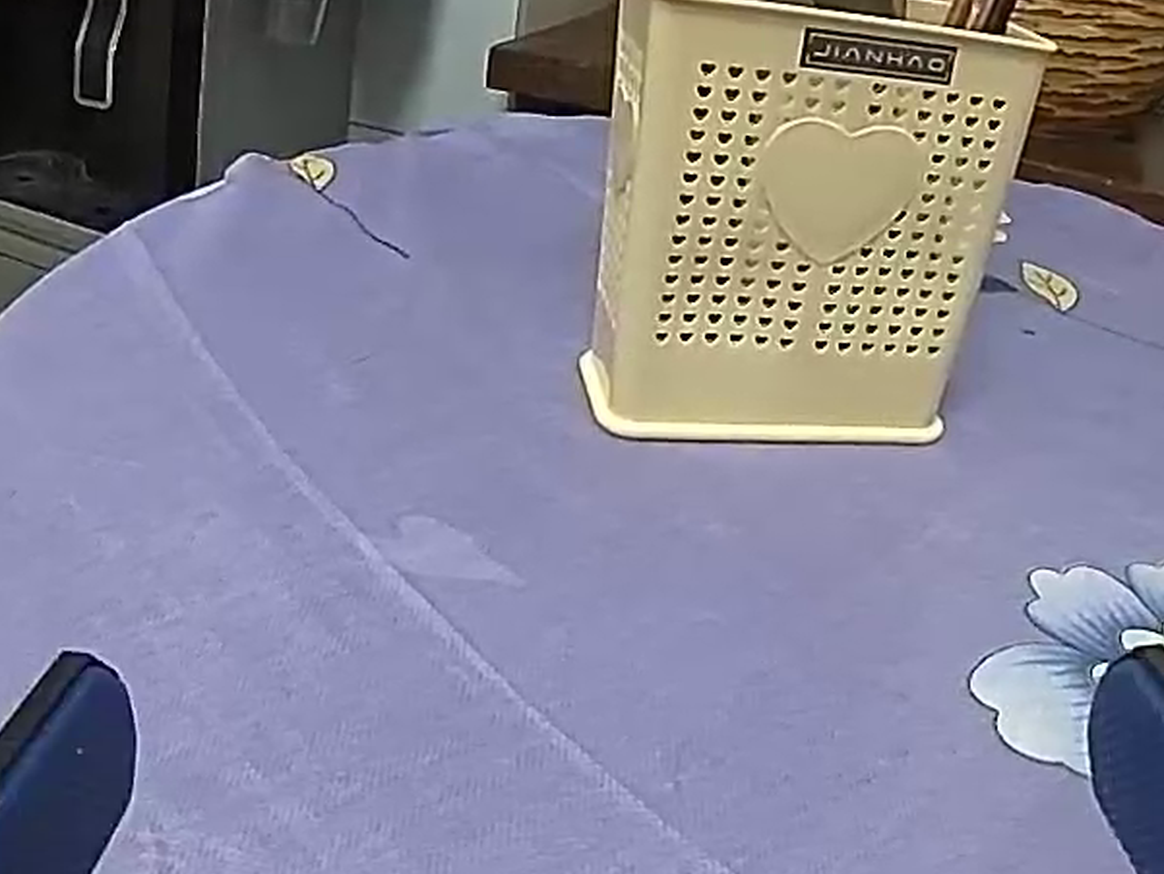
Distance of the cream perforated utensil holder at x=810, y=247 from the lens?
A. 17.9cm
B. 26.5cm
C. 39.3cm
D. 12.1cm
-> C.
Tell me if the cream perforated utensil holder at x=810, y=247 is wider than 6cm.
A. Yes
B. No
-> A.
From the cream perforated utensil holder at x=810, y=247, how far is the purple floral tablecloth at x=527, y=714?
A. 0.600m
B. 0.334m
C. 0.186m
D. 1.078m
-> C.
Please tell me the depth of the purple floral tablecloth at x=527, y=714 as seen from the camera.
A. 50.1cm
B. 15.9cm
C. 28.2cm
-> C.
